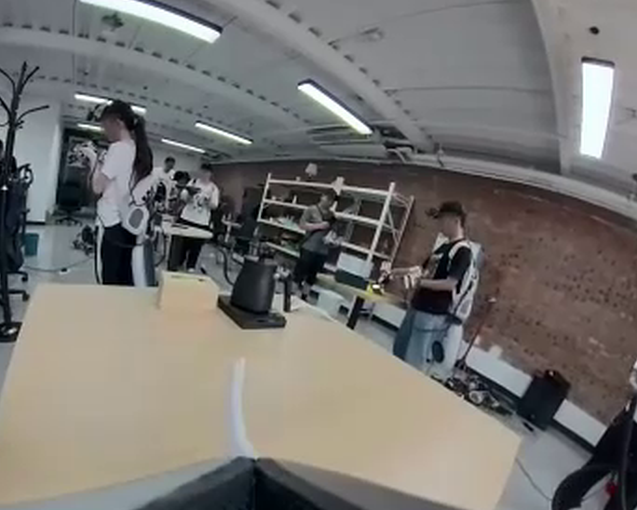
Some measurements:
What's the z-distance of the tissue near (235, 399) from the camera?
41.8cm

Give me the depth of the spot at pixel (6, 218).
109.6cm

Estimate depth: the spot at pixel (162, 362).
45.5cm

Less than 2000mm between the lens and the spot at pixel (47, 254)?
no

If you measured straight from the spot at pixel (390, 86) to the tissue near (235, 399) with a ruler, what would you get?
367.0cm

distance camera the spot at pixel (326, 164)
561.8cm

